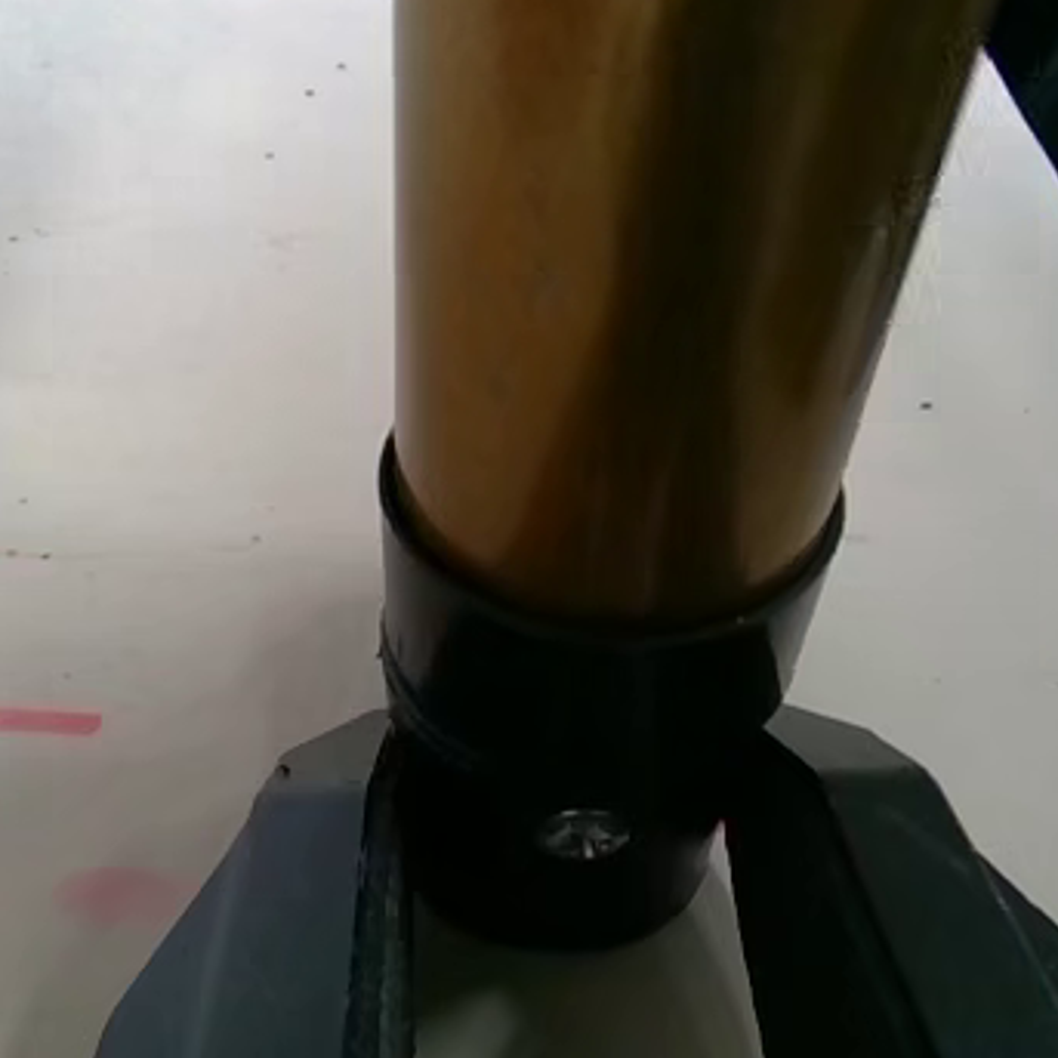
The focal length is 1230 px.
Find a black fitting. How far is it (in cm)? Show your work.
Position in the image: (581, 744)
Endpoints: (386, 685), (756, 733)
Span in the image = sqrt((756 - 386)**2 + (733 - 685)**2) = 373 px
Physical span ~ 2.5 cm
Distance from the camera = focal length * physical span / span in the image = 1230 * 2.5 / 373 = 8.2 cm
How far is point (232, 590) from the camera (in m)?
0.122
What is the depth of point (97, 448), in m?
0.136
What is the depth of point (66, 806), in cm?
10.3
